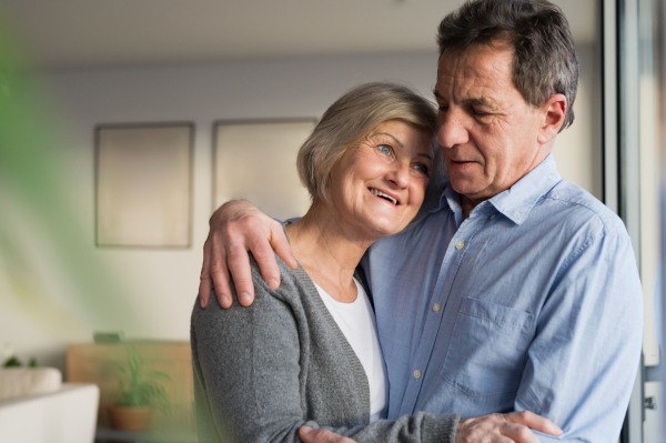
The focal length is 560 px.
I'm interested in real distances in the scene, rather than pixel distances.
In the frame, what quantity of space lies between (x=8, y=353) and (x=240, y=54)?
9.16 feet

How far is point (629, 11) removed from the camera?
2293 millimetres

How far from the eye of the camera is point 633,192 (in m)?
2.28

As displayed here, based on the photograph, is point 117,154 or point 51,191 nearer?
point 51,191

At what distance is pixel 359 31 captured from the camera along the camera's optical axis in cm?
353

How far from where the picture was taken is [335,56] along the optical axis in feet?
12.8

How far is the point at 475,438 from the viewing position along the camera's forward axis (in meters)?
0.84

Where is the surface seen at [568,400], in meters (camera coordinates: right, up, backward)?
(0.37, -0.28, -0.89)

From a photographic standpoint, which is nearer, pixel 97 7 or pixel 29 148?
pixel 29 148

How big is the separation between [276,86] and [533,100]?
313cm

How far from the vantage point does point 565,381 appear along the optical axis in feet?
2.91

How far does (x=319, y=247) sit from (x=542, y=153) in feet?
1.62

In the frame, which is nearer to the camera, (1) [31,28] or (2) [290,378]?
(2) [290,378]

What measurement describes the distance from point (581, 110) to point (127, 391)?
369 cm

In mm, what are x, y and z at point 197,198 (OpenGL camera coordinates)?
(-1004, 172, -4160)

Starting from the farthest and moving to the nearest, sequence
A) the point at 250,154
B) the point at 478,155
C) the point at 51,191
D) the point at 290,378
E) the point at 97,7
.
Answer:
the point at 250,154, the point at 97,7, the point at 478,155, the point at 290,378, the point at 51,191

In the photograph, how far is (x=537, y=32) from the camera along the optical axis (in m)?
1.07

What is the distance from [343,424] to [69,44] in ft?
12.4

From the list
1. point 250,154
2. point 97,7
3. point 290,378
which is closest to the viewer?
point 290,378

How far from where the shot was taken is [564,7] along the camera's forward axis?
3109 mm

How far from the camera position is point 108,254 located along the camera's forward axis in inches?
178

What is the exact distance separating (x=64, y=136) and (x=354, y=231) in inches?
147

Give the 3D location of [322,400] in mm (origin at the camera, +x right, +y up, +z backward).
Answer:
(-19, -318, -1003)
